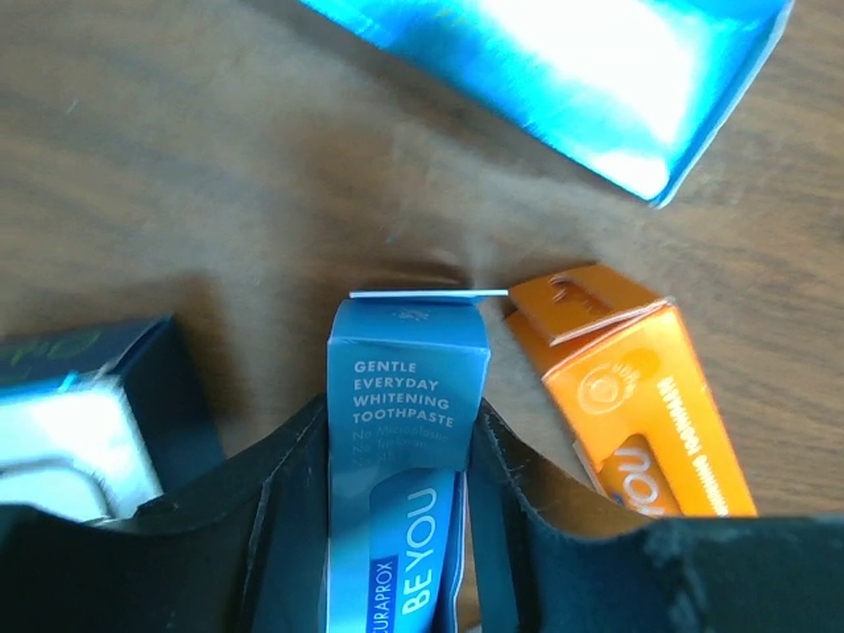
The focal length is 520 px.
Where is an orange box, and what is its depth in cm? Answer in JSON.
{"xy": [608, 346], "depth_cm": 11.5}
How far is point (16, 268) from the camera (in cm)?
13.0
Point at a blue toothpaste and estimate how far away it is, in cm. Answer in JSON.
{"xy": [409, 355], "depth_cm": 11.1}
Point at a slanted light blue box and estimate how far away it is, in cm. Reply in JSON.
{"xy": [625, 85], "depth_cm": 8.5}
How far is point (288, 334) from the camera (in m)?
0.14
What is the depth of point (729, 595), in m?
0.03
